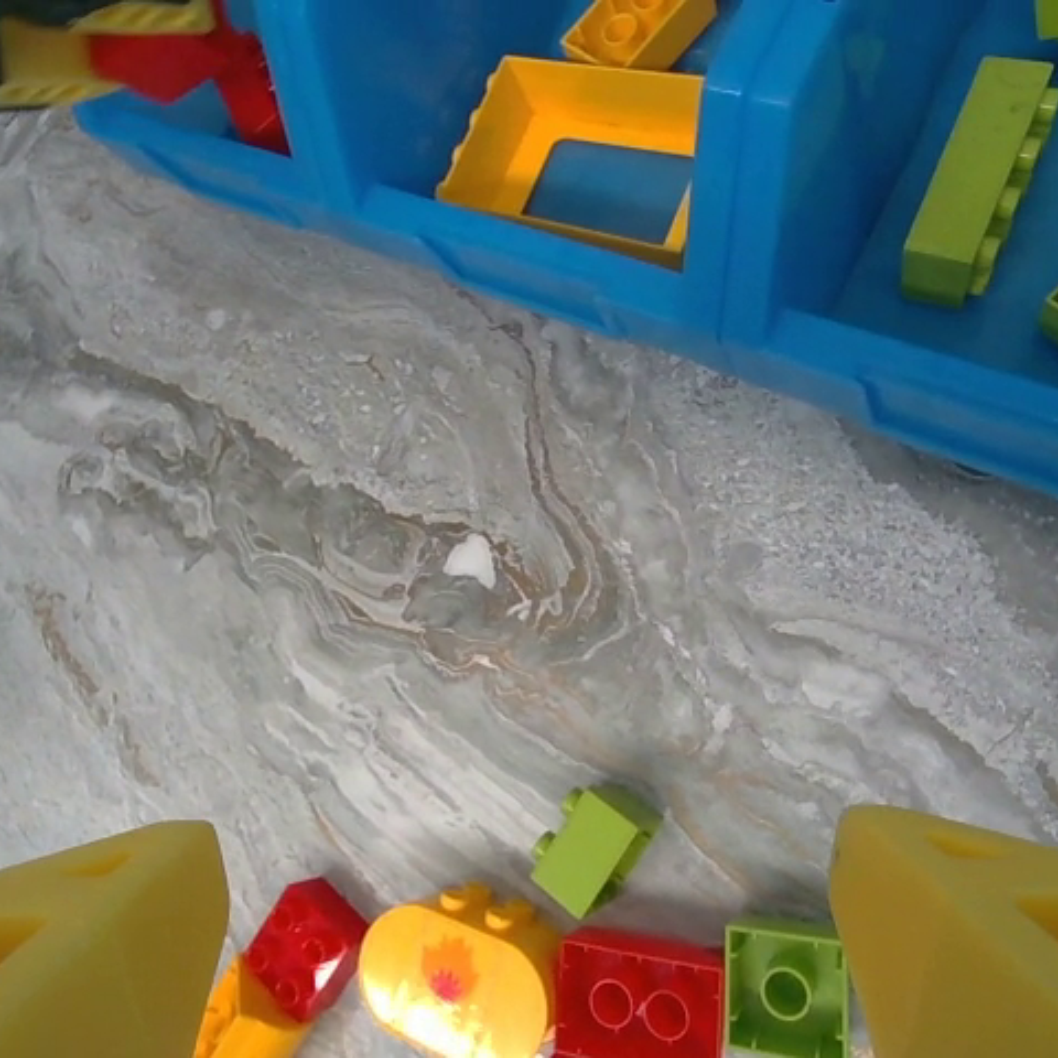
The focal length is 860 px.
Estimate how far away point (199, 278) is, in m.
0.402
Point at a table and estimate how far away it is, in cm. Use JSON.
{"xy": [250, 508], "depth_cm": 36.1}
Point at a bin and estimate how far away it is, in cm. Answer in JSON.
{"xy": [560, 258], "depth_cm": 26.6}
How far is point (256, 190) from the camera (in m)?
0.331
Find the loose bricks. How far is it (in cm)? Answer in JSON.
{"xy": [633, 981], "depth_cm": 24.4}
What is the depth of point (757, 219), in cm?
21.0
